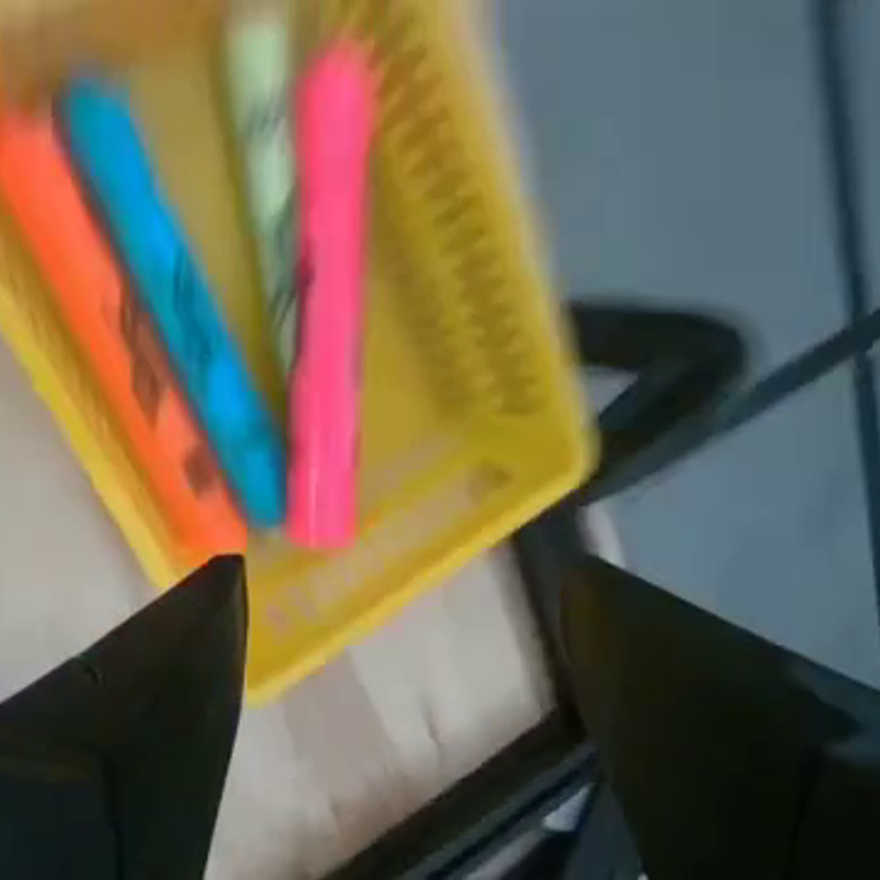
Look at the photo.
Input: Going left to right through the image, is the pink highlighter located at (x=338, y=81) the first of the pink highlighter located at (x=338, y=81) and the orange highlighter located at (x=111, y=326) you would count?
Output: No.
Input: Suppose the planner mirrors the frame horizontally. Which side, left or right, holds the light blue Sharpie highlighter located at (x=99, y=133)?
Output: Right.
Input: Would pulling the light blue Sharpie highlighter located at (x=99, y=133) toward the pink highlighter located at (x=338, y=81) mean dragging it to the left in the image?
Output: No.
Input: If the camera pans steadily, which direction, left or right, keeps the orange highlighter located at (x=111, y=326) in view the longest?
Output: Left.
